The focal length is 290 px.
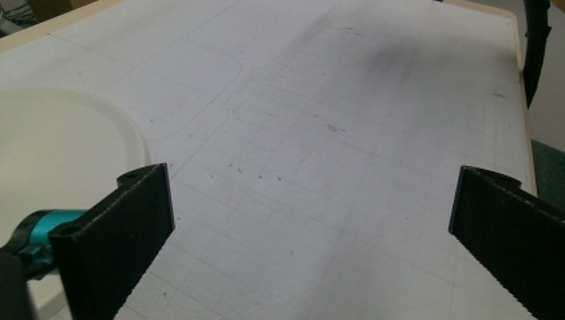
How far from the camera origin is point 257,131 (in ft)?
0.829

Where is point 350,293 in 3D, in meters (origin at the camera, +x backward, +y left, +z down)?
(-0.168, -0.039, 0.078)

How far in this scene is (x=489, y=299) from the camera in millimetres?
171

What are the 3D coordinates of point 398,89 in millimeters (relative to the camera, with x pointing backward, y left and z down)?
(-314, -125, -77)

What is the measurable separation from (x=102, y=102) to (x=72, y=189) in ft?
0.299

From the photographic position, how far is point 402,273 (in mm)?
178

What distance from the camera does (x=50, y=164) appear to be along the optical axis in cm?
20.1

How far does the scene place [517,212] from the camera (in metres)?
0.068

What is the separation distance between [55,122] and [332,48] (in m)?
0.299

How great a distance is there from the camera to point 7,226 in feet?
0.552

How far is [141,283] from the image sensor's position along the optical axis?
16.3 cm

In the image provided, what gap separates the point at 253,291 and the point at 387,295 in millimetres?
78

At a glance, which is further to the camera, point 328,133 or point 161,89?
point 161,89

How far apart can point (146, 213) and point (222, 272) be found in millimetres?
105

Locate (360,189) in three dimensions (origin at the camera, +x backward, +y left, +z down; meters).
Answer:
(-0.219, -0.059, 0.022)

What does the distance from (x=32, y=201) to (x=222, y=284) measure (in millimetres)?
131

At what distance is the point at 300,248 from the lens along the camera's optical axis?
18.4 cm

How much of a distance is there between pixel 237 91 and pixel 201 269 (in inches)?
6.99

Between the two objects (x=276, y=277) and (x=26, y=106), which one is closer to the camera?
(x=276, y=277)

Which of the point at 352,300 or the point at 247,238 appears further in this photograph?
the point at 247,238

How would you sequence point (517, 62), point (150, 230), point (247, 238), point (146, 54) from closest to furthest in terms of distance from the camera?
point (150, 230), point (247, 238), point (146, 54), point (517, 62)

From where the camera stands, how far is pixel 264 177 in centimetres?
22.0

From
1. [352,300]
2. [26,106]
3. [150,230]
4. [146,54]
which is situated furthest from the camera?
[146,54]
